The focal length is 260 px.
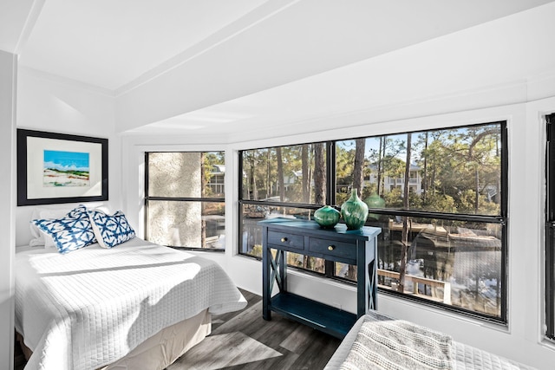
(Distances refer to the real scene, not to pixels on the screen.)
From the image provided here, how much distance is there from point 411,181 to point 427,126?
1.46 feet

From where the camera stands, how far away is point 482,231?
5.99ft

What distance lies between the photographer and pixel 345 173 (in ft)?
8.14

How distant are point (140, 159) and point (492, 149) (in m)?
3.76

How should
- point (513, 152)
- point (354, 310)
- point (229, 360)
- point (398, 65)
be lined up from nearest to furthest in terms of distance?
point (398, 65) → point (513, 152) → point (229, 360) → point (354, 310)

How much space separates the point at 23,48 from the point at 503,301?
422 cm

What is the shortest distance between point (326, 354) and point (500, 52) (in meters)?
2.19

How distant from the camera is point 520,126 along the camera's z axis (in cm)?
161

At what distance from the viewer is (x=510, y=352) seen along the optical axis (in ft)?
5.47

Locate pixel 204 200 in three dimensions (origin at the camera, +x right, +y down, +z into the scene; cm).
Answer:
(-98, 21, 344)

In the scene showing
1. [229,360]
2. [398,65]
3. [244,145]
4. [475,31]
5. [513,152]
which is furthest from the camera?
[244,145]

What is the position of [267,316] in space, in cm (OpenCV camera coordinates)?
(-10, 126, 246)

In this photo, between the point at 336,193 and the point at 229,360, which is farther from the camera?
the point at 336,193

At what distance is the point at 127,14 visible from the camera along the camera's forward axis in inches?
67.1

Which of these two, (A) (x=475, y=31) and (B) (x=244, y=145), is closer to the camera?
(A) (x=475, y=31)

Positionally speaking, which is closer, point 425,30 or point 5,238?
point 425,30

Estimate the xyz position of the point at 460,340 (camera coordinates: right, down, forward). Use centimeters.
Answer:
(132, 113, 186)

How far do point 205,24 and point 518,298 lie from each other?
2746mm

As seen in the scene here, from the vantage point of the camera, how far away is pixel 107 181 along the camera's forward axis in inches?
130

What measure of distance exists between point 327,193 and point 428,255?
998 mm

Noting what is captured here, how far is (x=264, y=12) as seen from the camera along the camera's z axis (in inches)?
63.2

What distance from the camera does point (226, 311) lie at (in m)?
2.21

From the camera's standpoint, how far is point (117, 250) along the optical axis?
2465 mm
